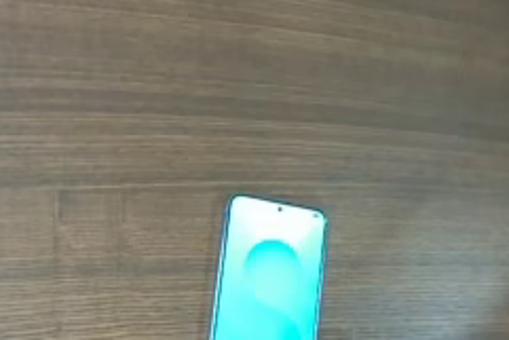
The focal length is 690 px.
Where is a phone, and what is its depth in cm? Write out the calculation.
Position in the image: (273, 248)
Endpoints: (214, 308), (317, 319)
Apparent size = sqrt((317 - 214)^2 + (319 - 308)^2) = 104 px
Real size: about 6.9 cm
Depth = focal length * real size / apparent size = 690 * 6.9 / 104 = 45.8 cm
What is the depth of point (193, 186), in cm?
43.2
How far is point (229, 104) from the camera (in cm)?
44.8
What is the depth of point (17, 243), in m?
0.384
